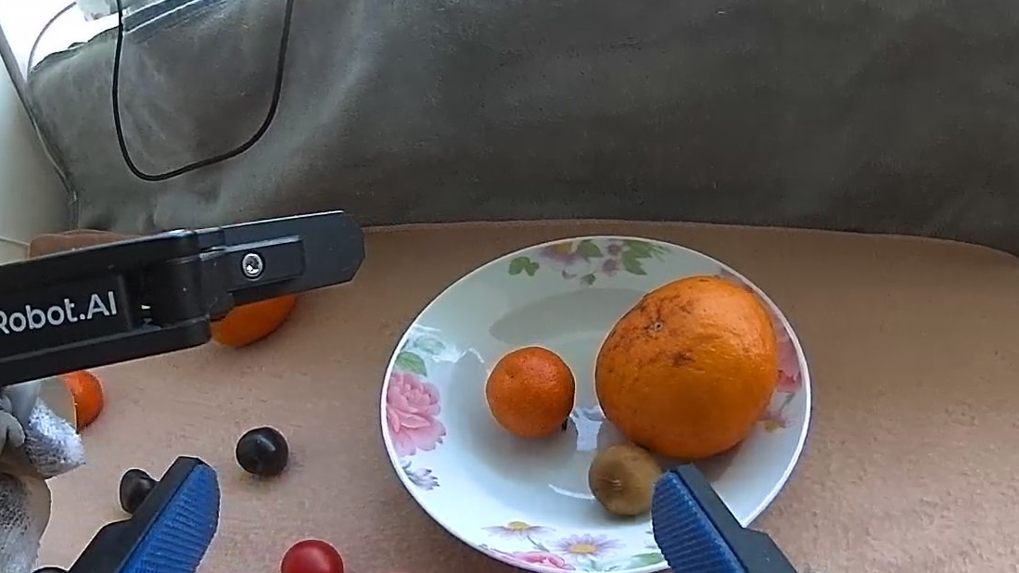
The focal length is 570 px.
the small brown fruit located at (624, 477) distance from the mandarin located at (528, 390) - 5.4 centimetres
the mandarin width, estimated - 3.7 centimetres
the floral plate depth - 23.8 centimetres
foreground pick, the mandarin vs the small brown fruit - the small brown fruit
